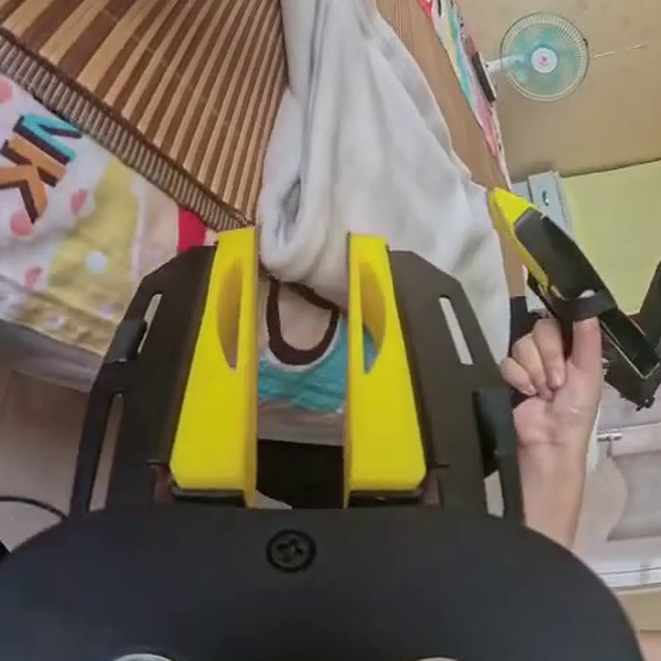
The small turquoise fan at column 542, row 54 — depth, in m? The small turquoise fan at column 542, row 54 sits about 1.257 metres away.
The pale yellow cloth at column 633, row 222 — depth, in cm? The depth is 206.9 centimetres.
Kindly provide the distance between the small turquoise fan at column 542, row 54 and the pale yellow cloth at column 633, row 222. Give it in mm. 1425 millimetres or so.
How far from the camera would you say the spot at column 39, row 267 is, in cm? It's roughly 11.8 centimetres from the lens.
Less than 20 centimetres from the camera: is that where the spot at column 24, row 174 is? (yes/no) yes
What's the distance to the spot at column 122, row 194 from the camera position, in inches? 5.1 inches from the camera.
